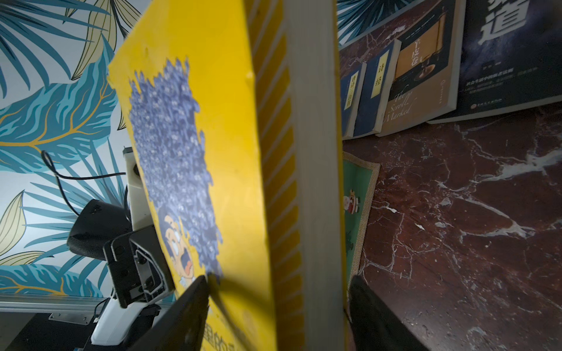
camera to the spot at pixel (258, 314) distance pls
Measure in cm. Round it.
7cm

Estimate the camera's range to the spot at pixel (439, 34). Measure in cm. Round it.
33cm

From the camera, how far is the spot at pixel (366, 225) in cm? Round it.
40cm

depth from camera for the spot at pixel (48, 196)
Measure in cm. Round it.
56cm

